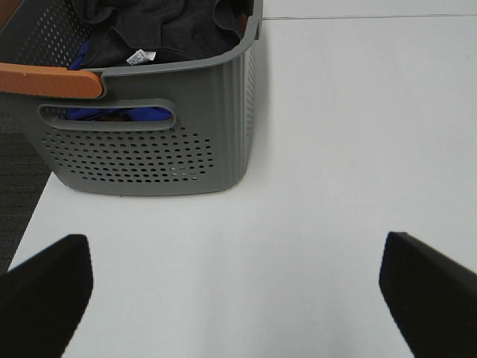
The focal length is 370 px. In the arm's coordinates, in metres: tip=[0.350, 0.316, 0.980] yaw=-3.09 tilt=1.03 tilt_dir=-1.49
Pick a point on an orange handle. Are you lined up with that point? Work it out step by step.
Orange handle: at (49, 80)
Where the gripper would land if lowered straight down: below the picture
Offset right in the picture ≈ -0.148 m
Offset up in the picture ≈ 0.182 m
Picture right, in the arm's axes = (cos(yaw), sin(yaw)) = (cos(-3.09), sin(-3.09)) = (-0.999, -0.052)
Picture up, in the arm's axes = (-sin(yaw), cos(yaw)) = (0.052, -0.999)
Move = offset right * picture right + offset up * picture up = -0.148 * (-0.999, -0.052) + 0.182 * (0.052, -0.999) = (0.157, -0.174) m
New position = tip + move = (0.350, 0.316) + (0.157, -0.174) = (0.507, 0.142) m
Distance to move = sqrt(0.157^2 + (-0.174)^2) = 0.234 m
Lined up (within 0.02 m)? 0.234 >= 0.02, so no
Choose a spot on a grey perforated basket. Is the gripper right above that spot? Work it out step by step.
Grey perforated basket: at (149, 149)
Where the gripper would land if lowered straight down: below the picture
Offset right in the picture ≈ -0.091 m
Offset up in the picture ≈ 0.186 m
Picture right, in the arm's axes = (cos(yaw), sin(yaw)) = (cos(-3.09), sin(-3.09)) = (-0.999, -0.052)
Picture up, in the arm's axes = (-sin(yaw), cos(yaw)) = (0.052, -0.999)
Move = offset right * picture right + offset up * picture up = -0.091 * (-0.999, -0.052) + 0.186 * (0.052, -0.999) = (0.101, -0.181) m
New position = tip + move = (0.350, 0.316) + (0.101, -0.181) = (0.451, 0.135) m
Distance to move = sqrt(0.101^2 + (-0.181)^2) = 0.207 m
Lined up (within 0.02 m)? 0.207 >= 0.02, so no
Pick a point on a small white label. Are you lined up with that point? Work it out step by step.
Small white label: at (139, 57)
Where the gripper would land if lowered straight down: below the picture
Offset right in the picture ≈ -0.126 m
Offset up in the picture ≈ 0.344 m
Picture right, in the arm's axes = (cos(yaw), sin(yaw)) = (cos(-3.09), sin(-3.09)) = (-0.999, -0.052)
Picture up, in the arm's axes = (-sin(yaw), cos(yaw)) = (0.052, -0.999)
Move = offset right * picture right + offset up * picture up = -0.126 * (-0.999, -0.052) + 0.344 * (0.052, -0.999) = (0.144, -0.337) m
New position = tip + move = (0.350, 0.316) + (0.144, -0.337) = (0.494, -0.021) m
Distance to move = sqrt(0.144^2 + (-0.337)^2) = 0.366 m
Lined up (within 0.02 m)? 0.366 >= 0.02, so no
